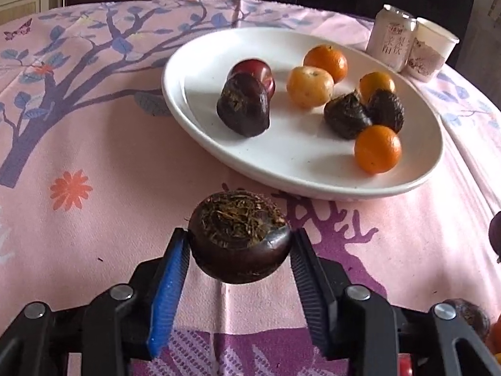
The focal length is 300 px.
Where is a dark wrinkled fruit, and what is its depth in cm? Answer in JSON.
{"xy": [238, 232], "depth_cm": 10.5}
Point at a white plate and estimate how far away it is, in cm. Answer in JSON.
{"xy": [297, 156], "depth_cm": 21.5}
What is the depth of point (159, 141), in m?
0.22
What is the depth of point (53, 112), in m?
0.23
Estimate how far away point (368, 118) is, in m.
0.23
